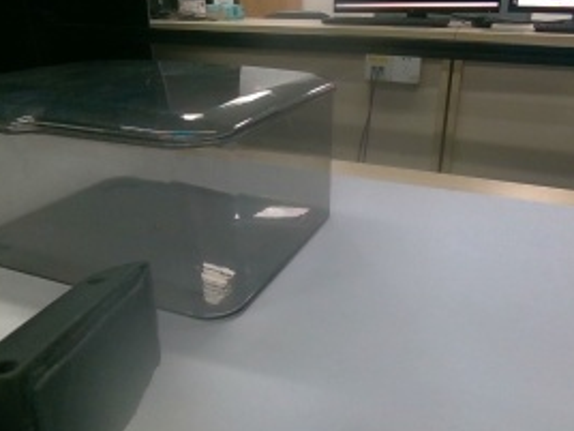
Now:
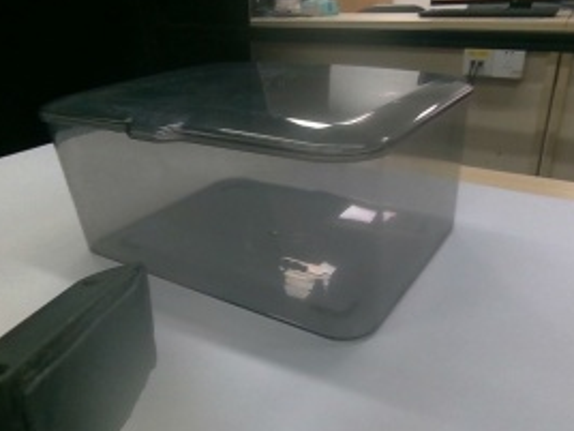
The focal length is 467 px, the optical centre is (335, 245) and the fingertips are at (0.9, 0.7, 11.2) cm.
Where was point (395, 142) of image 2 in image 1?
[246, 128]
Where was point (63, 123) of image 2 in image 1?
out of view
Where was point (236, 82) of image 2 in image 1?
[104, 78]
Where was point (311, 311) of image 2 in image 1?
[182, 295]
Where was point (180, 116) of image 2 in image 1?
[35, 108]
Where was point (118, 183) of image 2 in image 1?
out of view
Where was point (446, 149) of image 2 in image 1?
[317, 143]
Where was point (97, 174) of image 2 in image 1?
out of view
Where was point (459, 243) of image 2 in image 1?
[337, 229]
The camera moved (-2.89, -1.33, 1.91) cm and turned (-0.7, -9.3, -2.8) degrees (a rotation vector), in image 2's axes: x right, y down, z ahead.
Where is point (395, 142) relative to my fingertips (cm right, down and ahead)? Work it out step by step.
Match in image 1: (246, 128)
Lens distortion: small
With the camera's turn undone = (246, 128) rotated by (0.7, 9.3, 2.8) degrees = (329, 122)
Parallax in x = 329 - 395 = -66 px
Pixels from centre = 329 - 335 = -6 px
Depth = (focal length * move right - pixels from centre * move ahead) / parallax = (467 * (-2.89) - (-6) * 1.91) / (-66) = (-1349.63 - (-11.46)) / (-66) = -1338.17 / (-66) = 20.3 cm
Right of the camera = (x - centre x) * depth / focal length = (395 - 335) * 20.3 / 467 = 2.6 cm
Down from the camera = (y - centre y) * depth / focal length = (142 - 245) * 20.3 / 467 = -4.5 cm
From the fingertips = (right, down, depth) - fingertips = (2.6, -4.5, 20.3) - (0.9, 0.7, 11.2) = (1.7, -5.2, 9.1) cm
Would the fingertips close on that exact spot? no
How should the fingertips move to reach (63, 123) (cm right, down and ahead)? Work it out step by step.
Match in image 1: out of view, so can't triangulate
Estimated depth: about 27.4 cm
Right of the camera = (x - centre x) * depth / focal length = (63 - 335) * 27.4 / 467 = -16.0 cm
Down from the camera = (y - centre y) * depth / focal length = (123 - 245) * 27.4 / 467 = -7.2 cm
From the fingertips = (right, down, depth) - fingertips = (-16.0, -7.2, 27.4) - (0.9, 0.7, 11.2) = (-16.9, -7.9, 16.2) cm
Would the fingertips close on that exact spot? no
